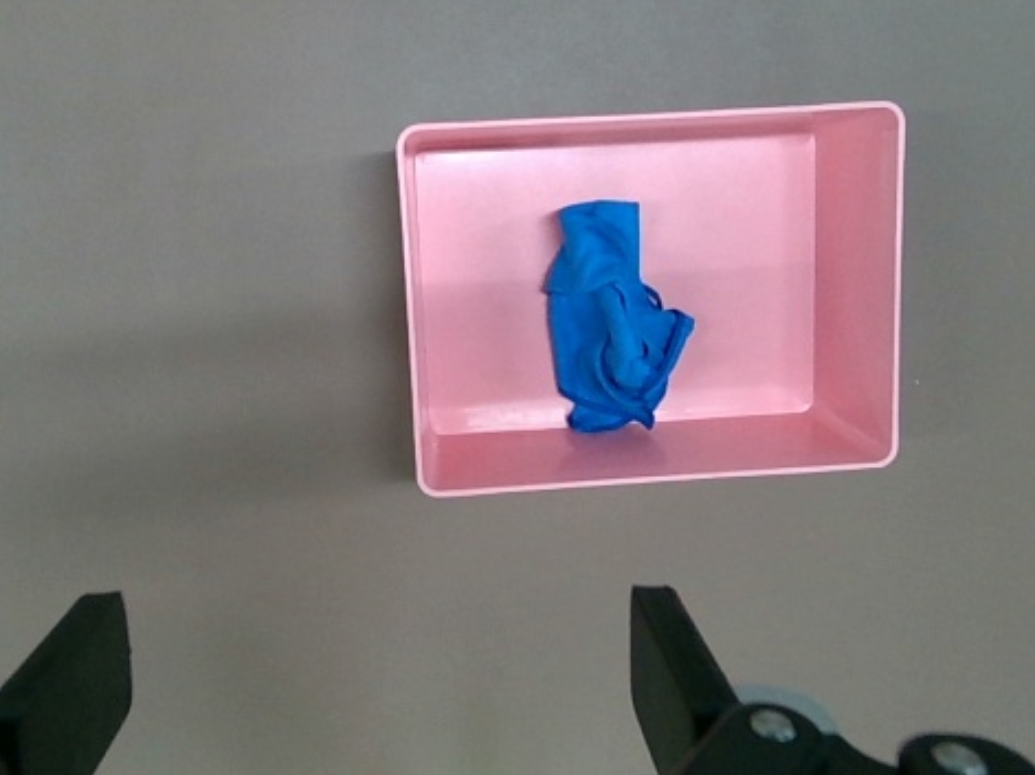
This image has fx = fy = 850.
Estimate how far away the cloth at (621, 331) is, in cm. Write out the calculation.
True size: about 16.3 cm
Endpoints: (609, 200), (630, 423)
Apparent size = sqrt((630 - 609)^2 + (423 - 200)^2) = 224 px
Depth = focal length * true size / apparent size = 850 * 16.3 / 224 = 61.9 cm
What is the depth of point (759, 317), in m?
0.637
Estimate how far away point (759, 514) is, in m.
0.659
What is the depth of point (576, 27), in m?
0.602
